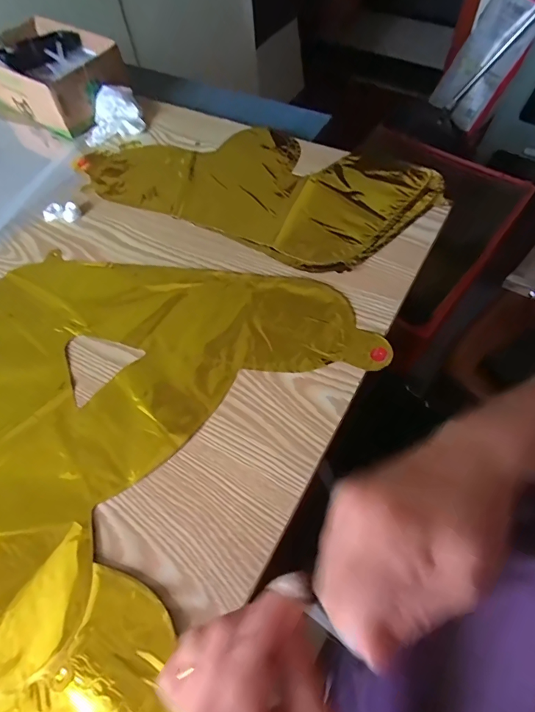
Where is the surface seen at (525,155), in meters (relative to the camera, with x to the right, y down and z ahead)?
(1.085, -0.844, 1.767)

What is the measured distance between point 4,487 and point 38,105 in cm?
51.0

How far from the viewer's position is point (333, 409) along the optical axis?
349 millimetres

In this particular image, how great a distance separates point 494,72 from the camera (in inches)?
66.14

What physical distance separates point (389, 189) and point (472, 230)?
539 millimetres

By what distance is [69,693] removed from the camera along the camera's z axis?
26.0 centimetres

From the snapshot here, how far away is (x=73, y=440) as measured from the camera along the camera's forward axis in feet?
1.164

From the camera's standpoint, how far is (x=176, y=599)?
0.938 ft

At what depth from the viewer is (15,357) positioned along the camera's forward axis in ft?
1.326

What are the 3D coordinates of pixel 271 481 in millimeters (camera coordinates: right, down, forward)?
(3, 97, 323)

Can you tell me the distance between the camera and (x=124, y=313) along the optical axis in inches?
16.53

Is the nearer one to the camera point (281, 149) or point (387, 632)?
point (387, 632)

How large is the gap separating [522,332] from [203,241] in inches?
23.24

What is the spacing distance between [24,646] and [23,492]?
105 millimetres

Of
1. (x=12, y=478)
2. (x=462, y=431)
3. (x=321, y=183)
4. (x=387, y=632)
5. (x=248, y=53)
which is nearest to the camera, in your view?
(x=387, y=632)

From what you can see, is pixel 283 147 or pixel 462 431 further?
pixel 283 147

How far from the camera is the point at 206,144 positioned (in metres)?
0.563

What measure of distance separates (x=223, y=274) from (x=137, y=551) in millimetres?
266

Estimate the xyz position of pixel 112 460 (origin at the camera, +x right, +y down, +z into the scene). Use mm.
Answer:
(-126, 85, 342)

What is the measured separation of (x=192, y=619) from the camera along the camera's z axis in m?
0.277

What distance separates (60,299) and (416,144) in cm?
83.3

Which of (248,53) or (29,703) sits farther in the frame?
(248,53)

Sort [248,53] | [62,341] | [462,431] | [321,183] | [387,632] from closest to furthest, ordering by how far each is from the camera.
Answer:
[387,632], [462,431], [62,341], [321,183], [248,53]
